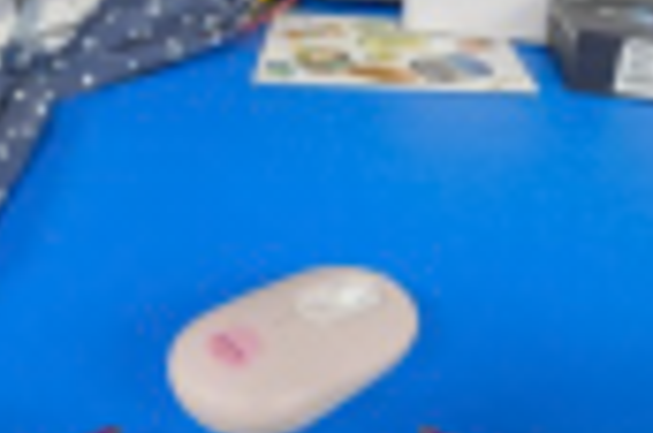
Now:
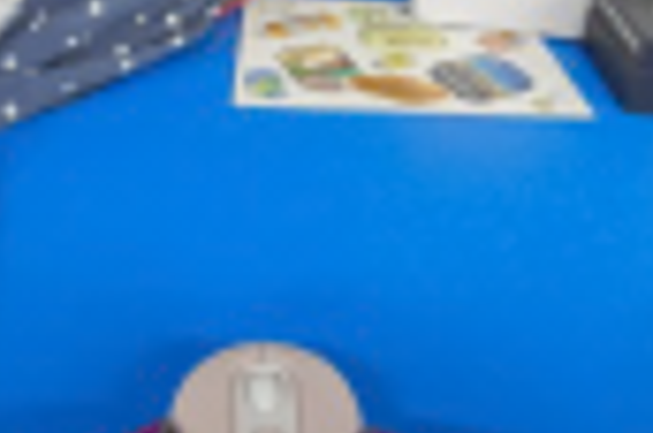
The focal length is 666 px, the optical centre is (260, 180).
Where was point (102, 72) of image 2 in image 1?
[158, 56]
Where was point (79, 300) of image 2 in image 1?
[129, 185]
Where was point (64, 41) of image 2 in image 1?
[129, 32]
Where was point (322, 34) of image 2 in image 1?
[329, 39]
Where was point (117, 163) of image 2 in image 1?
[164, 113]
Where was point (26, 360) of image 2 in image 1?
[89, 215]
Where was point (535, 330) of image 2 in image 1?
[453, 211]
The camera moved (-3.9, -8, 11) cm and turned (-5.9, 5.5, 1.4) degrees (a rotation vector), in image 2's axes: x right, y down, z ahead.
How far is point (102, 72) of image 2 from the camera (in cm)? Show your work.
In image 1: (158, 56)
Lens distortion: small
With the camera's turn undone = (158, 56) rotated by (5.9, -5.5, -1.4) degrees = (84, -16)
Parallax in y = -16 − 72 = -88 px
Pixels from centre = -16 − 180 = -196 px
Depth = (focal length × move down − pixels from centre × move ahead) / parallax = (666 × (-8) − (-196) × 11) / (-88) = (-5328 − (-2156)) / (-88) = -3172 / (-88) = 36.0 cm
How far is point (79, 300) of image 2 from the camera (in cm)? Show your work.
In image 1: (129, 185)
Lens distortion: small
With the camera's turn undone = (129, 185) rotated by (5.9, -5.5, -1.4) degrees = (60, 120)
Parallax in y = 120 − 300 = -180 px
Pixels from centre = 120 − 180 = -60 px
Depth = (focal length × move down − pixels from centre × move ahead) / parallax = (666 × (-8) − (-60) × 11) / (-180) = (-5328 − (-660)) / (-180) = -4668 / (-180) = 25.9 cm
